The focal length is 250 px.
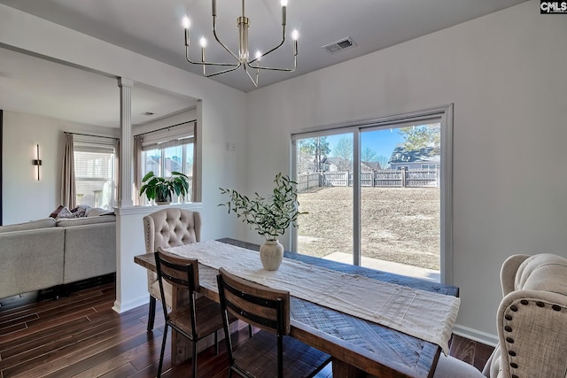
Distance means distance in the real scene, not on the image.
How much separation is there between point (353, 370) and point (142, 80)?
334cm

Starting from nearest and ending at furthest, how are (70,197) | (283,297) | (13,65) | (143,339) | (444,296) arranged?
(283,297) < (444,296) < (143,339) < (13,65) < (70,197)

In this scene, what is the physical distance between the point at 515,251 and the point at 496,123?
3.52 feet

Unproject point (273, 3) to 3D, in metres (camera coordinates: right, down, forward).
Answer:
(-0.08, -1.50, 2.05)

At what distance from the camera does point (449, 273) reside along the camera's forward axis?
236 cm

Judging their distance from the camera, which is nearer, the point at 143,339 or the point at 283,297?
the point at 283,297

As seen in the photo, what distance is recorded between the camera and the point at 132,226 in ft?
9.30

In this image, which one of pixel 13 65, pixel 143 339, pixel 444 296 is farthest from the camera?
pixel 13 65

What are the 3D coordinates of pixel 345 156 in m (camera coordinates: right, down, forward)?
(0.76, -0.41, 3.14)

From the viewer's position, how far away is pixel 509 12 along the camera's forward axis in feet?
6.80

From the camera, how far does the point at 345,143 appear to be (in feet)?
10.3

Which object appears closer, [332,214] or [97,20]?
[97,20]

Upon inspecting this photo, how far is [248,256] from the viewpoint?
6.82 ft

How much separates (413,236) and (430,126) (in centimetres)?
114

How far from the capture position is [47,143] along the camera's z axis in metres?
5.45

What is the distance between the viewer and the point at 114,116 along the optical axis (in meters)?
5.43

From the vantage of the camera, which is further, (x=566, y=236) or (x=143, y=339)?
(x=143, y=339)

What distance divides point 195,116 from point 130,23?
7.91ft

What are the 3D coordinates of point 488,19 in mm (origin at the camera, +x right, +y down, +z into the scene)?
(1749, -1450, 2164)

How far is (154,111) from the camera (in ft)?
16.3

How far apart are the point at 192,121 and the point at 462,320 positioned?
478cm

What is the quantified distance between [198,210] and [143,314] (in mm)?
1343

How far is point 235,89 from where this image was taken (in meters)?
3.96
